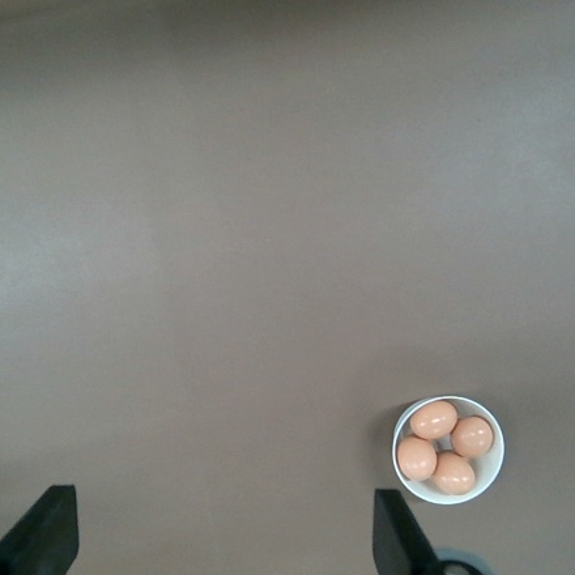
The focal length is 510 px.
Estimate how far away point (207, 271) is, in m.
0.573
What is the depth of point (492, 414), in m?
0.578
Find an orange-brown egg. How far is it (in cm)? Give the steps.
Position in the image: (433, 421)
Opposite edges: (412, 427), (456, 413)
Size in pixels = √((456 - 412)² + (427 - 413)²) = 46 px
Physical size ≈ 5.1 cm
Distance from the camera = focal length × physical size / size in pixels = 510 × 5.1 / 46 = 56.5 cm
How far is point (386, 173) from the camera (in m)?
0.559
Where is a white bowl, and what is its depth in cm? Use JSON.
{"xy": [488, 464], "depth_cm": 54.8}
